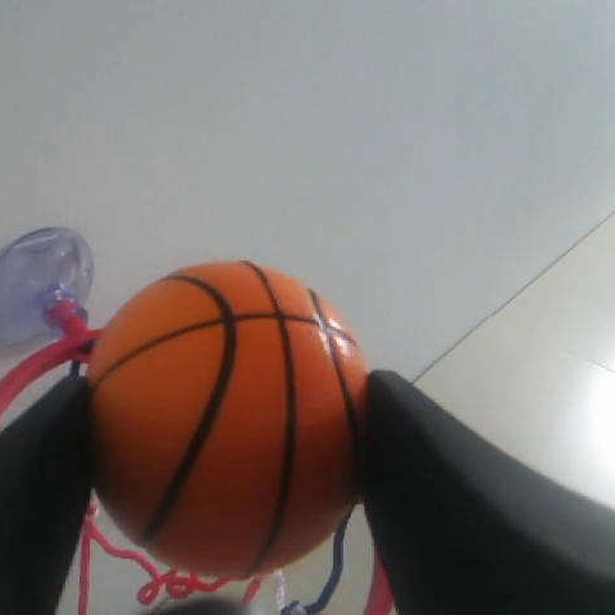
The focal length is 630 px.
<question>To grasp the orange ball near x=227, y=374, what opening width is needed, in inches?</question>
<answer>Roughly 1.8 inches.</answer>
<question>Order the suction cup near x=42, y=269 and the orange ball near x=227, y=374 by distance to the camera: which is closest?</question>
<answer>The orange ball.</answer>
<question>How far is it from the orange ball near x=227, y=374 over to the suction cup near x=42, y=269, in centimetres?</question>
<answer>Roughly 9.6 centimetres.</answer>
